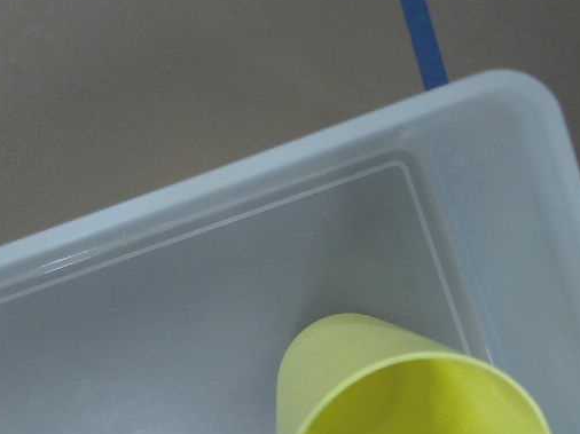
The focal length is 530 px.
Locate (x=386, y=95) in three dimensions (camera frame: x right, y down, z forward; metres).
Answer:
(0.040, -0.051, 0.223)

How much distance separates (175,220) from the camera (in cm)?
22.6

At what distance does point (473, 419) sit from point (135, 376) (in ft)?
0.451

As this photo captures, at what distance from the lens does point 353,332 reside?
0.654 feet

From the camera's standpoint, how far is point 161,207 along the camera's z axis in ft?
0.413

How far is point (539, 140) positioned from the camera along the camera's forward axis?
0.129m

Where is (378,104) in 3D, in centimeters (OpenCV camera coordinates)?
(3.7, -4.7, 22.3)

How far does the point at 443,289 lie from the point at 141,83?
0.506ft

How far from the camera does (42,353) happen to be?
231 mm

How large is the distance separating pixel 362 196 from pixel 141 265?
3.90 inches

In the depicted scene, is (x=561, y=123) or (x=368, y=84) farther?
(x=368, y=84)

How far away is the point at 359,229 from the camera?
226 mm

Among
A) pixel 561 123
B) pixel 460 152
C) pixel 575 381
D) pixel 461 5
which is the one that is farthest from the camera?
pixel 461 5

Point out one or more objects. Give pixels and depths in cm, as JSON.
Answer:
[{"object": "small yellow plastic cup", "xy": [414, 408], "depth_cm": 21.4}]

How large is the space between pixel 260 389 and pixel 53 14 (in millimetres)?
184

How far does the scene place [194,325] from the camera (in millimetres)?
230

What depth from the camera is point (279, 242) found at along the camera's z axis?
0.227m

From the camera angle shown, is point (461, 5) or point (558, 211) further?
point (461, 5)
